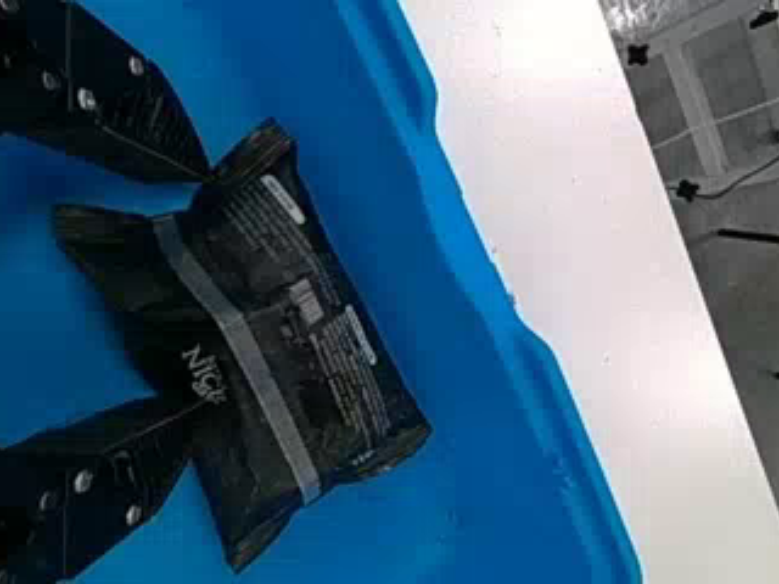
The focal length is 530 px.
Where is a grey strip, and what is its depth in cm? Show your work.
Pixel: (227, 317)
Edge pixels: (165, 218), (320, 491)
Size in the image = √((320 − 165)² + (491 − 218)²) = 314 px
True size ≈ 11.0 cm
Depth = focal length × true size / size in the image = 530 × 11.0 / 314 = 18.6 cm
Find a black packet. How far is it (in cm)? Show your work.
Pixel: (220, 278)
Edge pixels: (154, 386), (348, 283)
Size in the image = √((348 − 154)² + (386 − 283)²) = 220 px
True size ≈ 7.6 cm
Depth = focal length × true size / size in the image = 530 × 7.6 / 220 = 18.3 cm
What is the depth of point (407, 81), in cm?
15.6
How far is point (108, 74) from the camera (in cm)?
12.6
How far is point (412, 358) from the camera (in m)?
0.22
